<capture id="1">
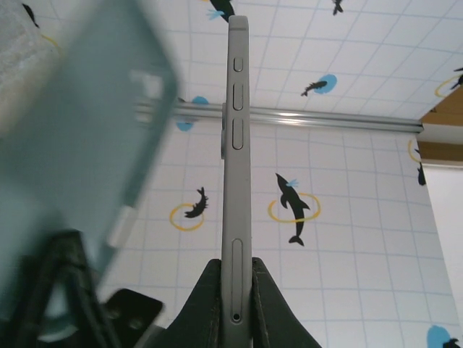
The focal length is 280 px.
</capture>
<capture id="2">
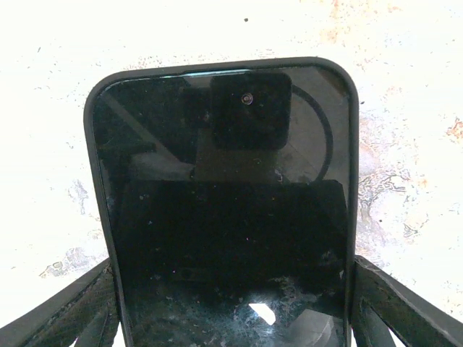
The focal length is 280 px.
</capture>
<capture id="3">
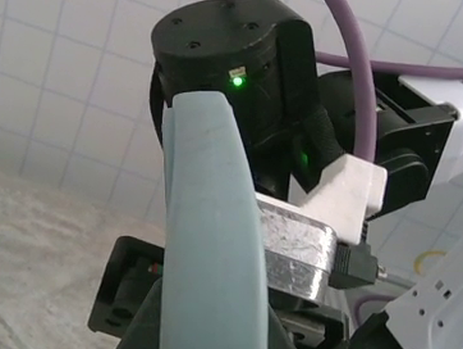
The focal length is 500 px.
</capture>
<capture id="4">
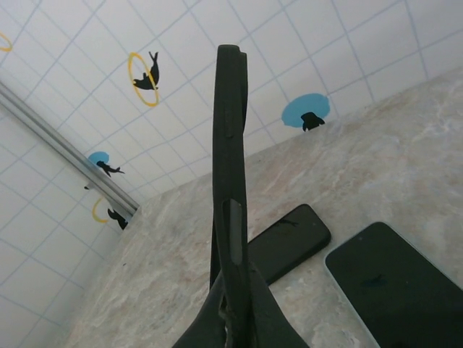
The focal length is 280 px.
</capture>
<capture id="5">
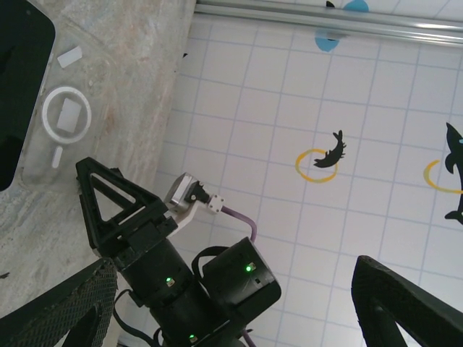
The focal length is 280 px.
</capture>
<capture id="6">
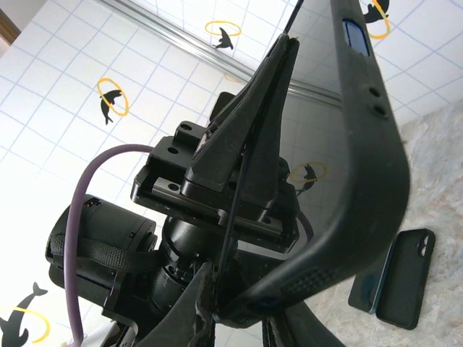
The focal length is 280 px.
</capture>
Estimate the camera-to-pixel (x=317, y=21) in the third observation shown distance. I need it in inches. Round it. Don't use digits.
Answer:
twenty-six inches
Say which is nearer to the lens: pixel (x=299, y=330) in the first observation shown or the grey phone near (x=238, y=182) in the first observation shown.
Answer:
pixel (x=299, y=330) in the first observation shown
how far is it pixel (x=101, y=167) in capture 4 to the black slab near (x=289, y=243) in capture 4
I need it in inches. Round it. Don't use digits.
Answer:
twenty-four inches
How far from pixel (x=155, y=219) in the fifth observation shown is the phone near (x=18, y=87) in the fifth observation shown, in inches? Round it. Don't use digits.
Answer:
six inches
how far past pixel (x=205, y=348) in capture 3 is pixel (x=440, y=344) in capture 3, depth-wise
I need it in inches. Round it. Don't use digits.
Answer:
sixteen inches
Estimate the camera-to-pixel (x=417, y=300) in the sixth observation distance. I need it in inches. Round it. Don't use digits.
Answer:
fifteen inches
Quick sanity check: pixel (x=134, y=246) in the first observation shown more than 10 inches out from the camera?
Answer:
yes
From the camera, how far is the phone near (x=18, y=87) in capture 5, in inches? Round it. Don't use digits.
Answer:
nine inches
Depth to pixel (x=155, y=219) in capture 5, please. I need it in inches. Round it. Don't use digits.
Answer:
ten inches
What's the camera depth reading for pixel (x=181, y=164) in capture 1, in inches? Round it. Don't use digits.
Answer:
twenty-nine inches
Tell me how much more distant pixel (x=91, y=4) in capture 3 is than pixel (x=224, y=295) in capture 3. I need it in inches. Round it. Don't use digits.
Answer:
twenty-three inches
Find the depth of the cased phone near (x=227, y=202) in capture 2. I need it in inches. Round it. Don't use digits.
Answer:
three inches
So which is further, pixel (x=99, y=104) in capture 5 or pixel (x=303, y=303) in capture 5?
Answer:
pixel (x=303, y=303) in capture 5
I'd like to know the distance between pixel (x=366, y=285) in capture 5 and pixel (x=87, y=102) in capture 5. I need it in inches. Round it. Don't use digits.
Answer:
thirteen inches
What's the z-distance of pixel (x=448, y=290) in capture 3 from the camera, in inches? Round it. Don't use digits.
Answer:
nineteen inches
